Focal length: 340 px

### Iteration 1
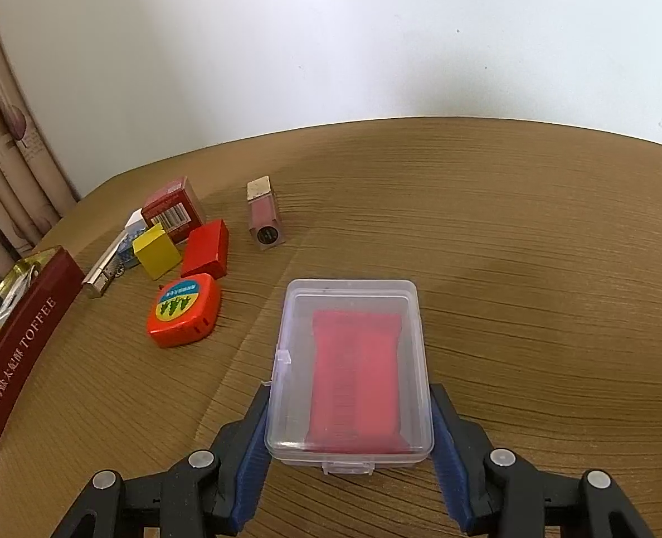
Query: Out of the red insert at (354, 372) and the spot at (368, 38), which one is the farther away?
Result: I think the spot at (368, 38).
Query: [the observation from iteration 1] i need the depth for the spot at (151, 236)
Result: About 264 mm from the camera.
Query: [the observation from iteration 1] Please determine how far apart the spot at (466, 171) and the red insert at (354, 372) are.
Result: Somewhere around 225 mm.

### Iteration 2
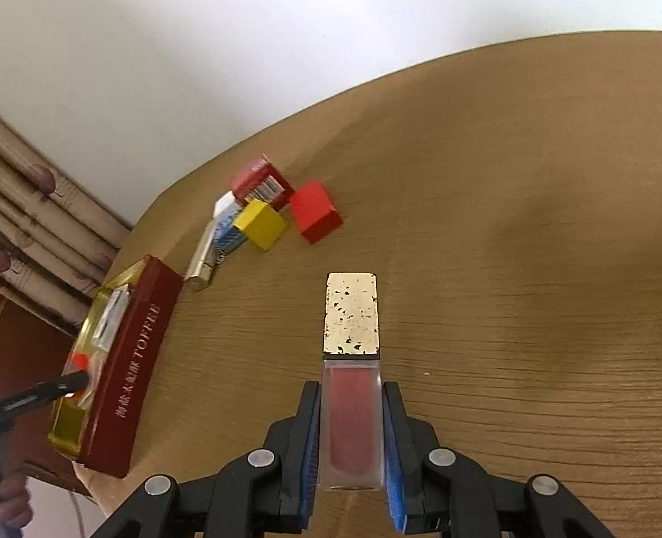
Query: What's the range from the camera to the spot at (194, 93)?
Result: It's about 510 mm away.
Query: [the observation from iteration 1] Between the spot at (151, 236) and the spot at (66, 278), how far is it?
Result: Around 172 mm, point to point.
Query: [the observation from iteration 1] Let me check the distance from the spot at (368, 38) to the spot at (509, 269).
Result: 338 mm
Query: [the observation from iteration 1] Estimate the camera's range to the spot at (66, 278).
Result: 316 mm.
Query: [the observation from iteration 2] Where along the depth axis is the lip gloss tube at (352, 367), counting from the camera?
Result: Its depth is about 105 mm.
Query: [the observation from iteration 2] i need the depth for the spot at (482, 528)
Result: 44 mm.
